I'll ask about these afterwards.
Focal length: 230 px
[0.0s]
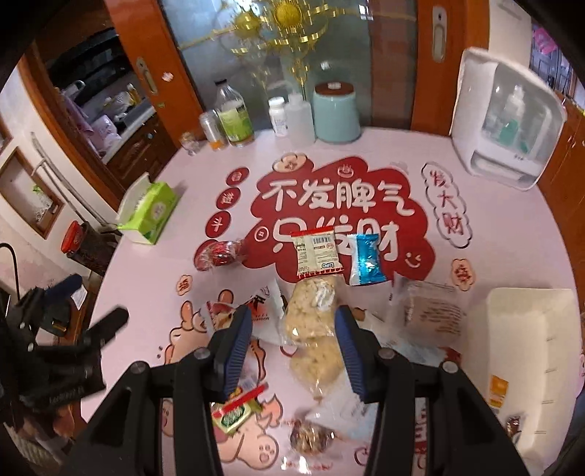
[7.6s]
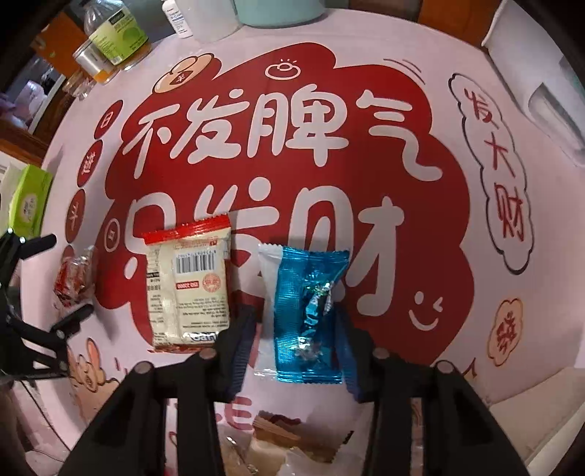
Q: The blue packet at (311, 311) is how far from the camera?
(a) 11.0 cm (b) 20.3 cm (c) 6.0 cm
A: a
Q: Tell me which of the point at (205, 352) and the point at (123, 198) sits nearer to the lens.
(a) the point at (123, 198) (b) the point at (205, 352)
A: b
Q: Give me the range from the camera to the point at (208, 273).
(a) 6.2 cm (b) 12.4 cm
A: b
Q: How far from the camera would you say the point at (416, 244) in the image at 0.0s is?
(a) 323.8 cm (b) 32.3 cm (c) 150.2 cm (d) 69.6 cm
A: b
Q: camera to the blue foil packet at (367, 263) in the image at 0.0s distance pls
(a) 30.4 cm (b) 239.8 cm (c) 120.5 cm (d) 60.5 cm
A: a
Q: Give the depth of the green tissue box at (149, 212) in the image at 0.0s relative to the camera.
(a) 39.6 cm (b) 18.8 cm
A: a
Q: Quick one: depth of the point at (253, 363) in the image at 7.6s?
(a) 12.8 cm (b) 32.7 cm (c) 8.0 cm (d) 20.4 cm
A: a
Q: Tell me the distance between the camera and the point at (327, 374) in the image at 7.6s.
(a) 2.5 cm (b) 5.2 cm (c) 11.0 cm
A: c
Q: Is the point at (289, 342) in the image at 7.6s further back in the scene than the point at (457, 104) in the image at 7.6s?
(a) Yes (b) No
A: b
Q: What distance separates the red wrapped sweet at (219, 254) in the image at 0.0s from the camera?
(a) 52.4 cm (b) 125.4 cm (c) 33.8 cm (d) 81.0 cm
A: c
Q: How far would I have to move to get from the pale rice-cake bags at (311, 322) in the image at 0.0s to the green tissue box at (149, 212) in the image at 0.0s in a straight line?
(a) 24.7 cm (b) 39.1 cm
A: b
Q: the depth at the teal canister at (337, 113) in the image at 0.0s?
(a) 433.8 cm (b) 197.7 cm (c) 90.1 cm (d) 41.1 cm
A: d
